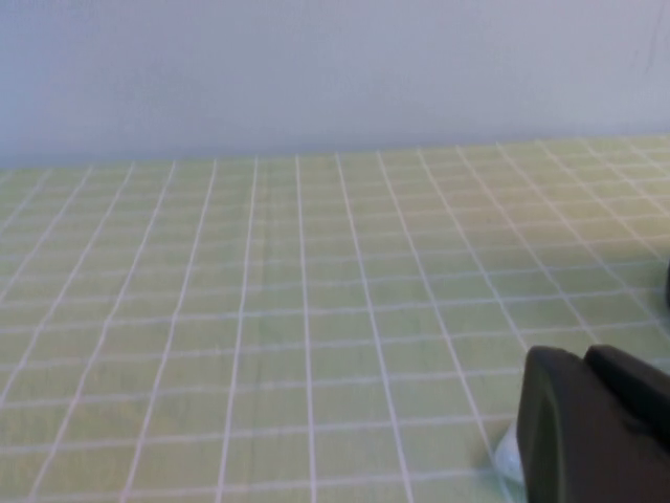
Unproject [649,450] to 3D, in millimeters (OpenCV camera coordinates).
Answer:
(38, 22, 75)

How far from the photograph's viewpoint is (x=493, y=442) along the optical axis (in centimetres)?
34.6

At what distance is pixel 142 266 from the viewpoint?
536mm

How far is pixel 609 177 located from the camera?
0.650m

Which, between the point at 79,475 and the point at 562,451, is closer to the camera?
the point at 562,451

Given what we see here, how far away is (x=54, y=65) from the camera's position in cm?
68.6

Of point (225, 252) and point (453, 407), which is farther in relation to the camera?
point (225, 252)

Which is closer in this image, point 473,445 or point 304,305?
point 473,445

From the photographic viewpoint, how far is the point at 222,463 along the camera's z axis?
0.342 metres

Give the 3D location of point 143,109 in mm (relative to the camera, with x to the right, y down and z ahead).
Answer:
(-212, -170, 719)

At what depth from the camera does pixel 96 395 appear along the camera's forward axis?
395 mm

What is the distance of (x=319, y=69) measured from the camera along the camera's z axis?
70.5 centimetres

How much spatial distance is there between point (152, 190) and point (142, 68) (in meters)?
0.134

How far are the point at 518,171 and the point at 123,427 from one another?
0.483m

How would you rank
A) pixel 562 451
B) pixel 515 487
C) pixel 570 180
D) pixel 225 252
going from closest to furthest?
pixel 562 451
pixel 515 487
pixel 225 252
pixel 570 180

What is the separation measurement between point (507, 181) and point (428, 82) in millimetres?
155

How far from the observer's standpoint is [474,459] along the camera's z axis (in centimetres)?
33.6

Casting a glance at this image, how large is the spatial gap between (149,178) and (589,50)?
0.514 metres

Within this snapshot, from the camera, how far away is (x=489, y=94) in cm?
73.4

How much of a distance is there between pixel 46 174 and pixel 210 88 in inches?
8.54

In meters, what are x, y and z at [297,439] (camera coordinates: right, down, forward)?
(-0.019, 0.100, 0.354)

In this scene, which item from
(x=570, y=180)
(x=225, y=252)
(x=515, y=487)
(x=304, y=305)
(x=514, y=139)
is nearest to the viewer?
(x=515, y=487)

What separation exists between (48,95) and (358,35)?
348mm
